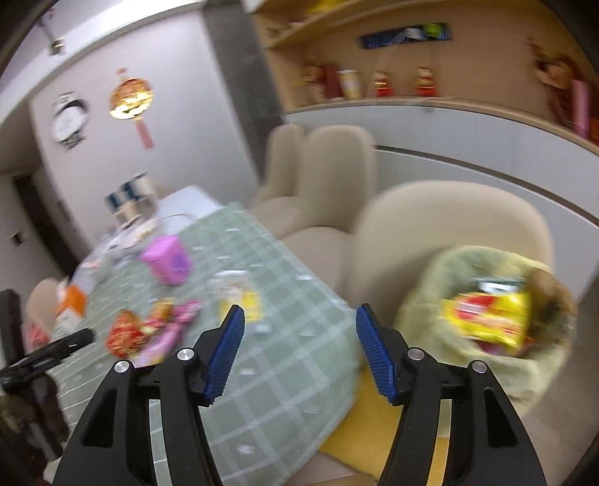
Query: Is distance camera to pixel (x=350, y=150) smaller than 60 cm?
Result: no
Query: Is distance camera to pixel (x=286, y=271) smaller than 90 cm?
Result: yes
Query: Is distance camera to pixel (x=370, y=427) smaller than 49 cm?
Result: yes
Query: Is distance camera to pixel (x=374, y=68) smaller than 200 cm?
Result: yes
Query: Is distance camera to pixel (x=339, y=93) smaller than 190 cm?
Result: yes
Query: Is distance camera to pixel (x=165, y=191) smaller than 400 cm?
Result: yes
